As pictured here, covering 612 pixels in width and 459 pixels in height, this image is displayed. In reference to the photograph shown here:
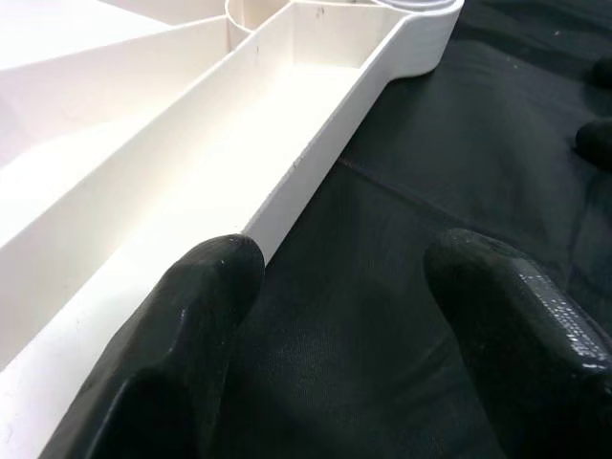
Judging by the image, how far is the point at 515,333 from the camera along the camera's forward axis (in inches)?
2.50

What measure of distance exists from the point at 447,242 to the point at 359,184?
9.2 cm

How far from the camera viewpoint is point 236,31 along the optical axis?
20.9 cm

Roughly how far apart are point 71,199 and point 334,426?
0.105 m

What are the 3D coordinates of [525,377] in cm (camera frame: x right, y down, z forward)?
(3.4, 2.4, 6.2)

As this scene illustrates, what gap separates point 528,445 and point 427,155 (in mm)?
154

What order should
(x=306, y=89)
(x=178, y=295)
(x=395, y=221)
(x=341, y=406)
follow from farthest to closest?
(x=306, y=89), (x=395, y=221), (x=341, y=406), (x=178, y=295)

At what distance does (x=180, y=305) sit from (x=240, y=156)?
124mm

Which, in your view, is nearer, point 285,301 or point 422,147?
point 285,301

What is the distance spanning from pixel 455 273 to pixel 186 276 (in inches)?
2.22

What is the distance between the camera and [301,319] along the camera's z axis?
5.16 inches

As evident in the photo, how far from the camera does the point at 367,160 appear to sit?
193 mm

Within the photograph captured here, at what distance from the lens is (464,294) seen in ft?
0.266

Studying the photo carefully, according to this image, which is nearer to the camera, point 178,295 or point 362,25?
point 178,295

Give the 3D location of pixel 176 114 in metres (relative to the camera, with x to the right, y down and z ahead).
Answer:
(-0.053, -0.045, 0.154)

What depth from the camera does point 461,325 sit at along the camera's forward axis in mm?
83

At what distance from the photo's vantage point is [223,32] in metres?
0.213

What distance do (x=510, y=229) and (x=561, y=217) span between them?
27mm

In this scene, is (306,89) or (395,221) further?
(306,89)

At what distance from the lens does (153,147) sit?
0.147 meters

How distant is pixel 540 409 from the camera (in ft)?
0.196

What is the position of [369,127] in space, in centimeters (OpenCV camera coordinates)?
(3.2, -5.5, 21.2)

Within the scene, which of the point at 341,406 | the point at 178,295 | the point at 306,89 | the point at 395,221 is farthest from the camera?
the point at 306,89
